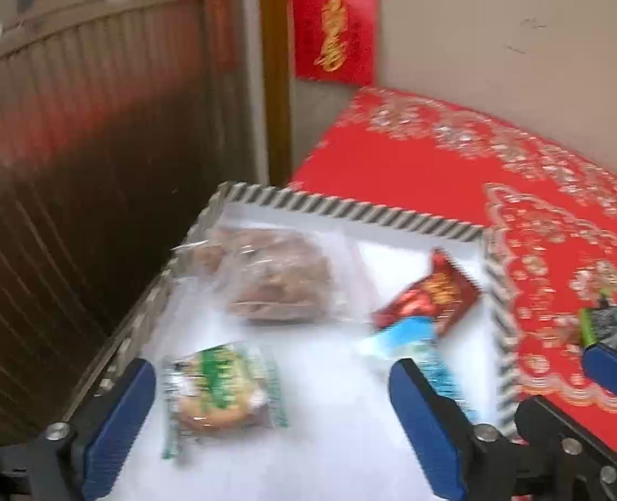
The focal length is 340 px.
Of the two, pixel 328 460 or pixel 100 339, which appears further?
pixel 100 339

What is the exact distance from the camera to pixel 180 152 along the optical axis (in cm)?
48.0

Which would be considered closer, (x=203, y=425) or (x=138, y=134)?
(x=203, y=425)

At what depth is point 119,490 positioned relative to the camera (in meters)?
0.129

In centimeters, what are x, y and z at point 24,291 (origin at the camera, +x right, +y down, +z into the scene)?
(-29.3, 3.8, 25.6)

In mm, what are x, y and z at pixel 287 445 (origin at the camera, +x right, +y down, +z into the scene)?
(-10, 106, 162)

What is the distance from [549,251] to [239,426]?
0.341m

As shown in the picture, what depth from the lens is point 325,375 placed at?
195 mm

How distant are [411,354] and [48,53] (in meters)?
0.394

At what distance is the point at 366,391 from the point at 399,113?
465 millimetres

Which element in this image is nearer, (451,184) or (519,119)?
(451,184)

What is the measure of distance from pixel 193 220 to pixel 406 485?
0.526 metres

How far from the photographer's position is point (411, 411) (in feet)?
0.301

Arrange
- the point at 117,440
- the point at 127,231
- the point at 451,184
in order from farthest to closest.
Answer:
1. the point at 127,231
2. the point at 451,184
3. the point at 117,440

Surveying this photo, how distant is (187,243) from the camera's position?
22.1 centimetres

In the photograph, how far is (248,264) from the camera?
0.652 feet

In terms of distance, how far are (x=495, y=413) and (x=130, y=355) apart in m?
0.222

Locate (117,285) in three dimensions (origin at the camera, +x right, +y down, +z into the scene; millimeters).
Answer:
(-262, 45, 409)

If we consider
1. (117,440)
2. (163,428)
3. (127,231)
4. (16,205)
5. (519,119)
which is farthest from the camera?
(519,119)

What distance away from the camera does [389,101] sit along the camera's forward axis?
1.827 ft

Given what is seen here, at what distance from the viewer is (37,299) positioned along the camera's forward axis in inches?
10.86

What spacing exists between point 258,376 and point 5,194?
0.284 meters

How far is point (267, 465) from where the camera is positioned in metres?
0.153
